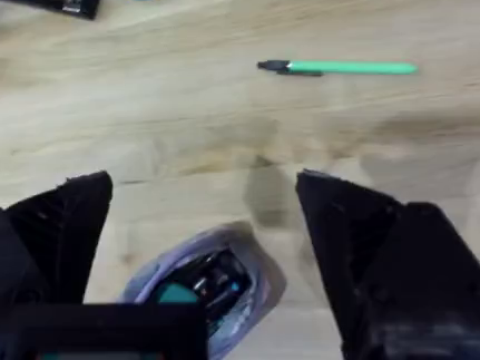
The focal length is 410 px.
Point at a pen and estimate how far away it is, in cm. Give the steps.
Location: (283, 66)
Edge pixels: (258, 67), (417, 69)
Size in the image = √((417 − 258)² + (69 − 67)²) = 159 px
Physical size ≈ 14.5 cm
Depth = focal length × physical size / size in the image = 410 × 14.5 / 159 = 37.4 cm
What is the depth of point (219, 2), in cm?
44.3
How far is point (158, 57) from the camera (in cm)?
46.4
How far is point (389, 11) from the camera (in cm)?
38.3
